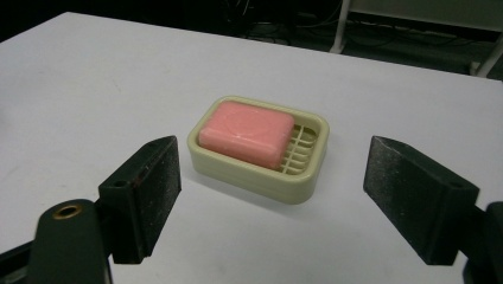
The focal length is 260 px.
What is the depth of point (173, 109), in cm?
32.1
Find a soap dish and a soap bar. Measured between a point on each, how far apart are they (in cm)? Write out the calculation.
Soap dish: at (285, 184), depth ~ 20.8 cm
Soap bar: at (244, 133), depth ~ 22.4 cm
Offset across the image ~ 5.3 cm
Depth offset = 22.4 - 20.8 = 1.6 cm
Total distance = sqrt(offset across the image**2 + depth offset**2) = sqrt(5.3**2 + 1.6**2) = 5.5 cm
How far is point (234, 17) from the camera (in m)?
1.825
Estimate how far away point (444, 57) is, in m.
1.505
